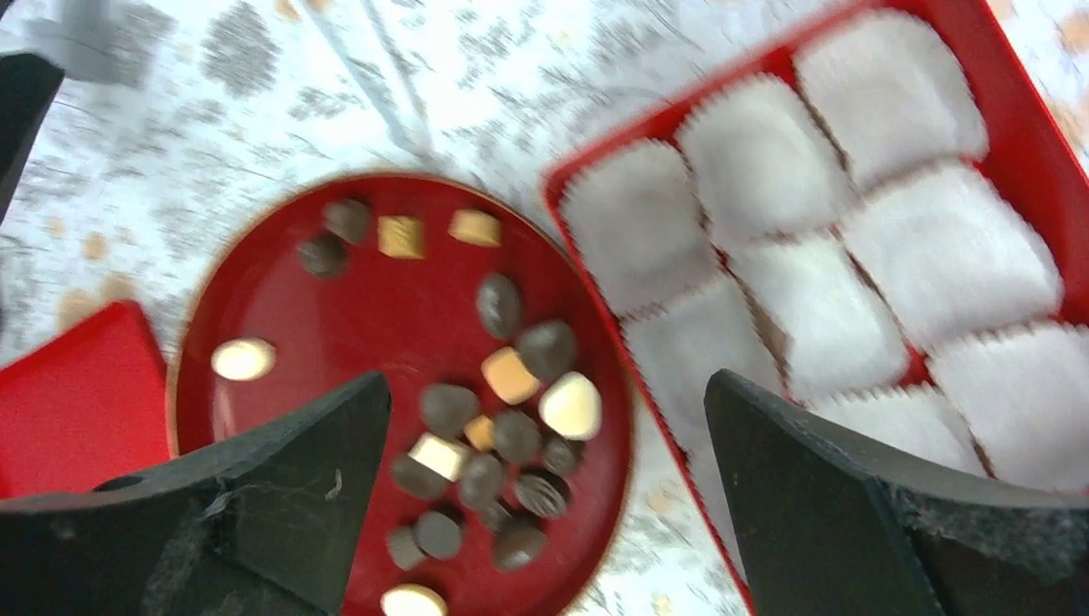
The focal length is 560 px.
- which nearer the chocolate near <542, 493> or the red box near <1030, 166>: red box
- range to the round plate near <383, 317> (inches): 14
